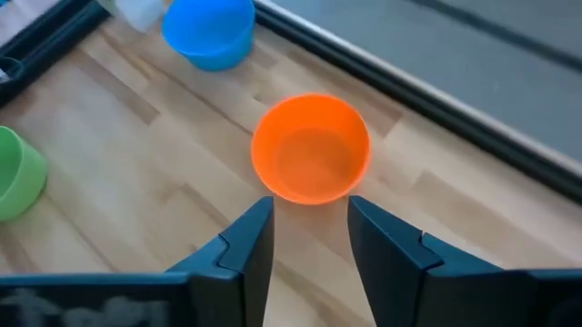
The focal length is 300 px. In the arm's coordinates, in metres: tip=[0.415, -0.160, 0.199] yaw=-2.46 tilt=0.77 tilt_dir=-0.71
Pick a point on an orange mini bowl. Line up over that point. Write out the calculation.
Orange mini bowl: at (310, 163)
Going straight down, the gripper lands at: (336, 257)
Error right in the image ≈ -0.024 m
Error up in the image ≈ 0.103 m
Image right, in the arm's axes = (cos(yaw), sin(yaw)) = (cos(-2.46), sin(-2.46)) = (-0.777, -0.630)
Image up, in the arm's axes = (-sin(yaw), cos(yaw)) = (0.630, -0.777)
Move = error right · image right + error up · image up = -0.024 · (-0.777, -0.630) + 0.103 · (0.630, -0.777) = (0.084, -0.065) m
New position = tip + move = (0.415, -0.160) + (0.084, -0.065) = (0.499, -0.225) m
Length of the move = √(0.084² + (-0.065)²) = 0.106 m
Lined up to begin with (within 0.02 m)? 0.106 ≥ 0.02, so no
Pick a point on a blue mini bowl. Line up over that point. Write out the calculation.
Blue mini bowl: at (209, 33)
Going straight down, the gripper lands at: (336, 257)
Error right in the image ≈ -0.161 m
Error up in the image ≈ 0.306 m
Image right, in the arm's axes = (cos(yaw), sin(yaw)) = (cos(-2.46), sin(-2.46)) = (-0.777, -0.630)
Image up, in the arm's axes = (-sin(yaw), cos(yaw)) = (0.630, -0.777)
Move = error right · image right + error up · image up = -0.161 · (-0.777, -0.630) + 0.306 · (0.630, -0.777) = (0.318, -0.136) m
New position = tip + move = (0.415, -0.160) + (0.318, -0.136) = (0.733, -0.296) m
Length of the move = √(0.318² + (-0.136)²) = 0.346 m
Lined up to begin with (within 0.02 m)? 0.346 ≥ 0.02, so no
